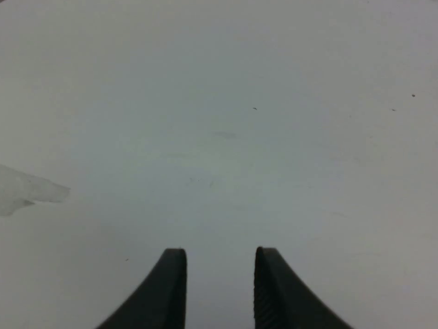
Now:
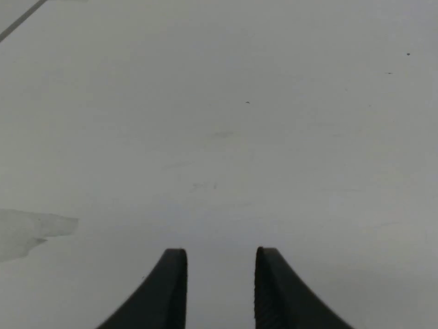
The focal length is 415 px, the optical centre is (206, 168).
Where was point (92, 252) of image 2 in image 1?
[79, 225]
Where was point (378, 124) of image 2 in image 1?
[376, 157]
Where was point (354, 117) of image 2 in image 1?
[354, 145]
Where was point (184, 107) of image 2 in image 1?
[192, 100]
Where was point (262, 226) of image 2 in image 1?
[250, 232]
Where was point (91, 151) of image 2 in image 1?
[93, 124]
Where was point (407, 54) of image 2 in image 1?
[413, 95]
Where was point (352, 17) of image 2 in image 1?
[367, 48]
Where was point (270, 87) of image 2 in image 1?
[279, 98]
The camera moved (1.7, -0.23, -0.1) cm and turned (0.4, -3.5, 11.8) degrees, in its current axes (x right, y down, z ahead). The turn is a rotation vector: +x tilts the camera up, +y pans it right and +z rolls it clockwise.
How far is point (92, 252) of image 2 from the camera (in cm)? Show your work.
In image 1: (79, 225)
Lens distortion: small
With the camera's turn undone = (79, 225) rotated by (-0.4, 3.5, -11.8) degrees = (120, 249)
Parallax in x = 120 - 92 = 28 px
Pixels from centre = 120 - 206 = -86 px
Depth = (focal length * move right - pixels from centre * move ahead) / parallax = (415 * 1.7 - (-86) * (-0.1)) / 28 = (705.5 - 8.6) / 28 = 696.9 / 28 = 24.9 cm
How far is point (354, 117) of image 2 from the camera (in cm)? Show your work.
In image 1: (354, 145)
Lens distortion: small
With the camera's turn undone = (354, 145) rotated by (-0.4, 3.5, -11.8) degrees = (375, 114)
Parallax in x = 375 - 354 = 21 px
Pixels from centre = 375 - 206 = 169 px
Depth = (focal length * move right - pixels from centre * move ahead) / parallax = (415 * 1.7 - 169 * (-0.1)) / 21 = (705.5 - (-16.9)) / 21 = 722.4 / 21 = 34.4 cm
